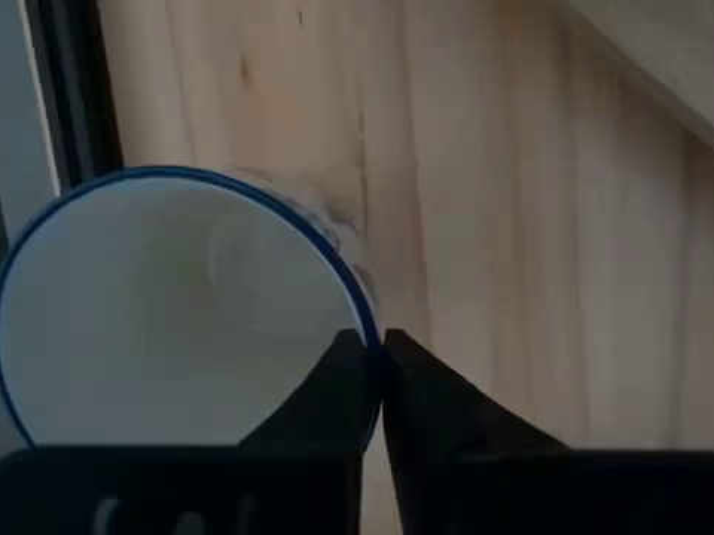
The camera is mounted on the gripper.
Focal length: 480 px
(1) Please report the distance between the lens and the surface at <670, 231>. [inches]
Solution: 6.7 in.
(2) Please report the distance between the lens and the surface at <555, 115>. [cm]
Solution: 16.9 cm or so.
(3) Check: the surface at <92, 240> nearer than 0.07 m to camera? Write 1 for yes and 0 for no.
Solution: 0
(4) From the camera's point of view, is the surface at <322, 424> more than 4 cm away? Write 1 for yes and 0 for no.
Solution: 1
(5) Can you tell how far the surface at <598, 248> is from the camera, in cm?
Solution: Roughly 17.4 cm.
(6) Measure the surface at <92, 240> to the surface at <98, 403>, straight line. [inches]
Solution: Just about 1.6 in.
